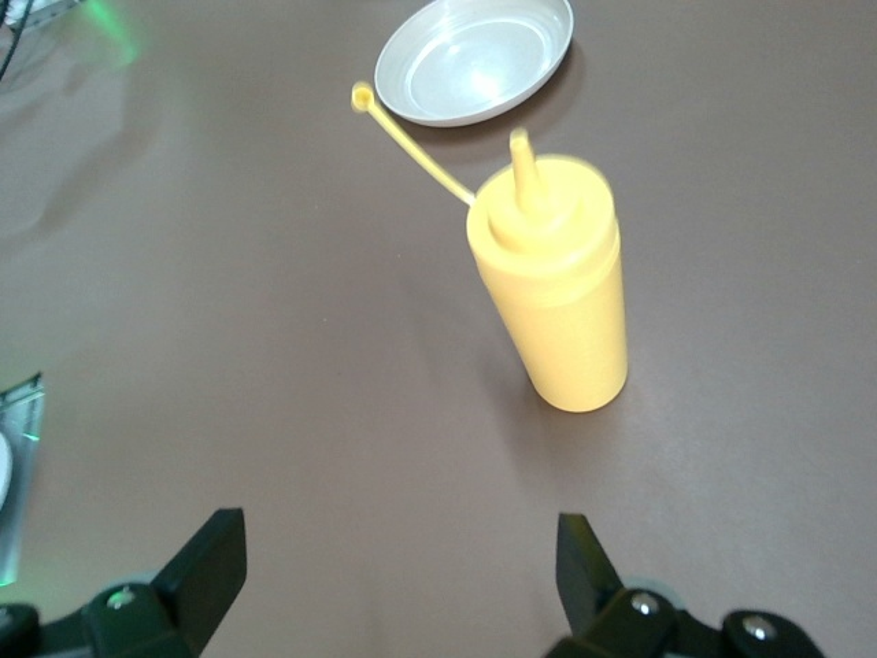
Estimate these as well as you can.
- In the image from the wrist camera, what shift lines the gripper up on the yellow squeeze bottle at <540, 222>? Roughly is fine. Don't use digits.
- Forty-nine millimetres to the right, then ninety-six millimetres up.
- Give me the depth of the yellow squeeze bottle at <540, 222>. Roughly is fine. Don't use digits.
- Two hundred two millimetres.
